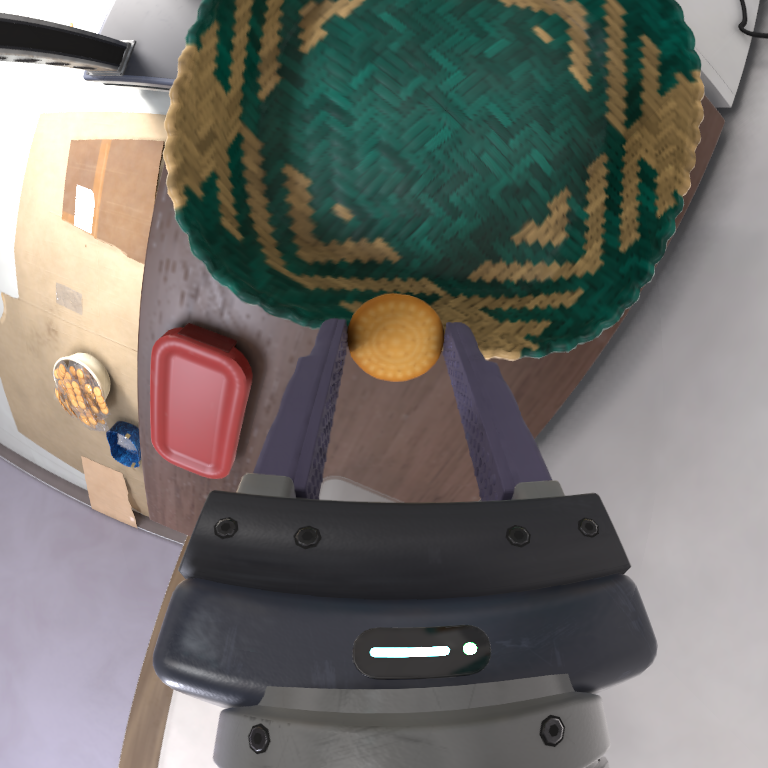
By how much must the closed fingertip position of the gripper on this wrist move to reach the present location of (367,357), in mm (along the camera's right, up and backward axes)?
(-13, -10, -2)

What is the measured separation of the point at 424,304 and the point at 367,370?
4.3 cm

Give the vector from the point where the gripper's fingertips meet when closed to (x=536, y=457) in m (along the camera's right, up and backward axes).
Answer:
(0.035, -0.042, 0.080)

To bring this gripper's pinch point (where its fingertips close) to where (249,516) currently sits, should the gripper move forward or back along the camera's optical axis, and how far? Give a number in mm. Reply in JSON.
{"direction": "back", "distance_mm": 108}

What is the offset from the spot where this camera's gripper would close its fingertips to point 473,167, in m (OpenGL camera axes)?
(0.057, 0.130, -0.046)

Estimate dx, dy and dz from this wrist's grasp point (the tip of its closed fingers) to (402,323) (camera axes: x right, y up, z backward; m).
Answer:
(0.003, 0.005, 0.008)

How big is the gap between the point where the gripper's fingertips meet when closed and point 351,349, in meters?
0.022

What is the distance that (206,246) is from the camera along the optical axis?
169 mm

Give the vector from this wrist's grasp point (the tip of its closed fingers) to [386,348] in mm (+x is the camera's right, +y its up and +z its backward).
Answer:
(-4, -6, 1)

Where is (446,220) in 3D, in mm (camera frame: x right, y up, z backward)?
(45, 118, -235)

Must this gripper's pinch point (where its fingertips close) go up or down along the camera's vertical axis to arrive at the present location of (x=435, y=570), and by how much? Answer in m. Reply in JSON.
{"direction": "down", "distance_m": 0.052}

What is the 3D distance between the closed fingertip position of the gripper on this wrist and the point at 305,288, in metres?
0.081

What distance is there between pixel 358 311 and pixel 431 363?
0.142 feet

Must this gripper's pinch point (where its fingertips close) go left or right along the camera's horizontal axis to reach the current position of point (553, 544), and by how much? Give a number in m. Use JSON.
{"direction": "right", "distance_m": 0.025}

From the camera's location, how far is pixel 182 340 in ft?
0.858

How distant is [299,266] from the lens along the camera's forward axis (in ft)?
0.751

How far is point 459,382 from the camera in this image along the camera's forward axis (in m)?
0.131

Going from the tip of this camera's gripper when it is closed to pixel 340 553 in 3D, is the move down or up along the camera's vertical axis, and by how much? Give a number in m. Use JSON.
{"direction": "down", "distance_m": 0.050}

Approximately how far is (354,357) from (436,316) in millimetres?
43

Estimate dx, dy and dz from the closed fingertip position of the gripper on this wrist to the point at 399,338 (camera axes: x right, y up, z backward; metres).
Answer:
(0.002, -0.002, 0.004)
